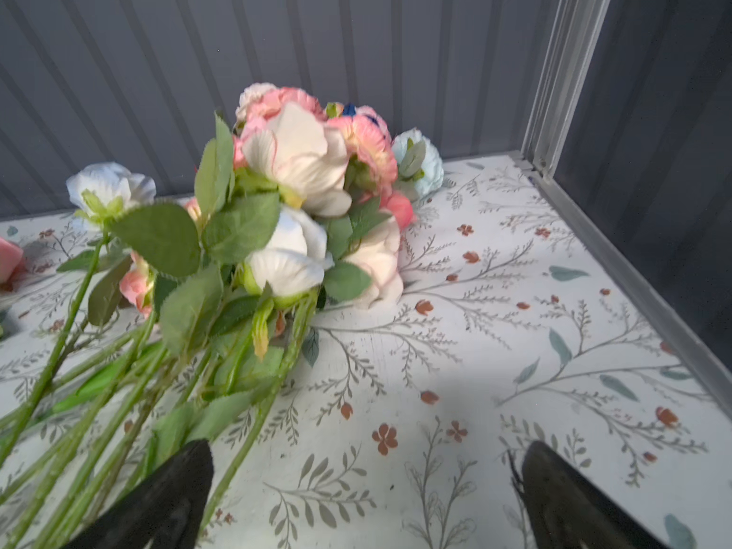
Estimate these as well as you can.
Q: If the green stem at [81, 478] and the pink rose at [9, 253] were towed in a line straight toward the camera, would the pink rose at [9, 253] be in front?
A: No
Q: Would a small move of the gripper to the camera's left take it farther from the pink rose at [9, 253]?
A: No
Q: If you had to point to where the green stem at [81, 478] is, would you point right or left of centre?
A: Left
